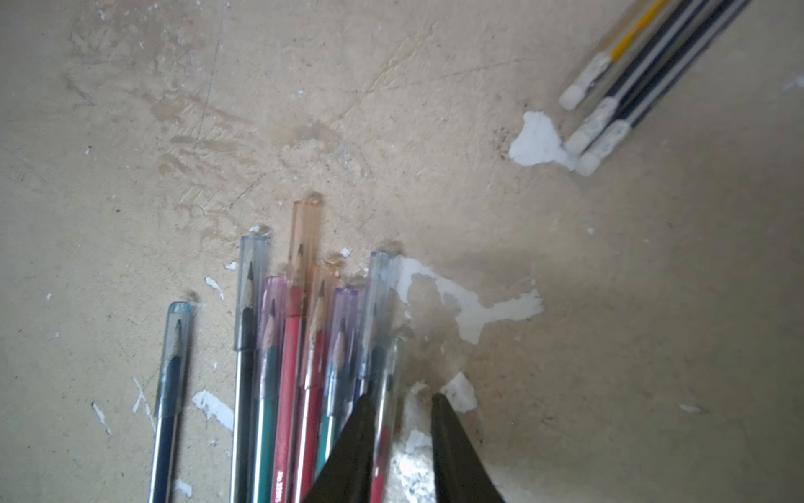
(1) How far forward, along the gripper's axis, is the protective cover @ (305, 235) from the tips of the jaws?
Solution: 49 mm
(2) What lateral correction lines the TCP up with the protective cover @ (305, 235)?
Solution: left by 42 mm
(3) Up or down relative to the camera picture to get the arm pointing at the protective cover @ (305, 235)?
Solution: up
